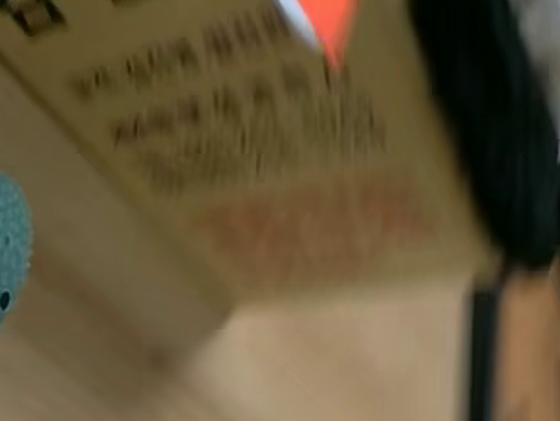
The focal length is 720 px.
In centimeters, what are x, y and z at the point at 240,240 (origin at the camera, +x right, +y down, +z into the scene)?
(-1.1, 0.9, 21.9)

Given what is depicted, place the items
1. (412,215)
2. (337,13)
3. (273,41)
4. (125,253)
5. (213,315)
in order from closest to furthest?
(337,13), (273,41), (412,215), (125,253), (213,315)

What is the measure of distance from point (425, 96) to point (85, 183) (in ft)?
0.334

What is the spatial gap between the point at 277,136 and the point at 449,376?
28.9 centimetres

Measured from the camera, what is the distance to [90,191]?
0.210m

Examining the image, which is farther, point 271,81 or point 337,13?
point 271,81

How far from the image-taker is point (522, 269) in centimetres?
18.8

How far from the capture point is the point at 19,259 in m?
0.117

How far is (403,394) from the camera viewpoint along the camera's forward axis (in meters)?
0.364

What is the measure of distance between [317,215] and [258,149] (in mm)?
27

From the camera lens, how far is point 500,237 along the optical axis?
0.596 feet

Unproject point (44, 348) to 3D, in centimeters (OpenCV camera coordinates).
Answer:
(-5.7, 3.4, 18.8)

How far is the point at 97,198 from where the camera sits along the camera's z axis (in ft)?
0.695

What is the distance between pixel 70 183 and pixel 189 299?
56 mm

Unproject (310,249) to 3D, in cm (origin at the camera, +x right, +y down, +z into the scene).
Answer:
(0.9, 1.1, 21.3)

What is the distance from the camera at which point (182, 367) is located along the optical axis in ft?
0.754

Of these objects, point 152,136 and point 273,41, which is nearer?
point 273,41

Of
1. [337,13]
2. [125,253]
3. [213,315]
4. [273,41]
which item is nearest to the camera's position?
[337,13]

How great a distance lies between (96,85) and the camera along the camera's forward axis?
0.606 ft

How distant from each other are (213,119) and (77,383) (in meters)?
0.077

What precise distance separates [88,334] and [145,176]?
0.045m

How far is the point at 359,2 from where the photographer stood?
0.146 m

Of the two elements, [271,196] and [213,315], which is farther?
[213,315]
